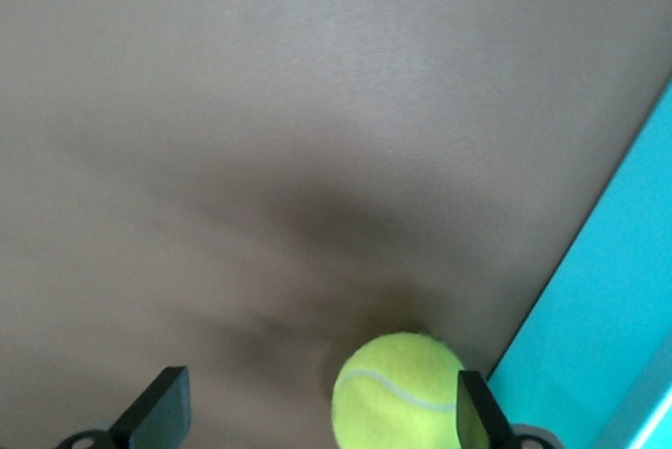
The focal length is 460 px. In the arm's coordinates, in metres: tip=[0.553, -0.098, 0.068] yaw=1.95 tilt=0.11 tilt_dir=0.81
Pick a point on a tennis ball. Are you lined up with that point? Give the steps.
Tennis ball: at (394, 390)
Going straight down, the gripper lands at: (328, 302)
Offset right in the image ≈ 0.026 m
Offset up in the image ≈ -0.015 m
Image right, in the arm's axes = (cos(yaw), sin(yaw)) = (cos(1.95), sin(1.95)) = (-0.370, 0.929)
Image up, in the arm's axes = (-sin(yaw), cos(yaw)) = (-0.929, -0.370)
Move = offset right * image right + offset up * image up = 0.026 * (-0.370, 0.929) + (-0.015) * (-0.929, -0.370) = (0.004, 0.030) m
New position = tip + move = (0.553, -0.098) + (0.004, 0.030) = (0.557, -0.068) m
Length of the move = sqrt(0.004^2 + 0.030^2) = 0.030 m
Lined up (within 0.02 m)? 0.030 >= 0.02, so no
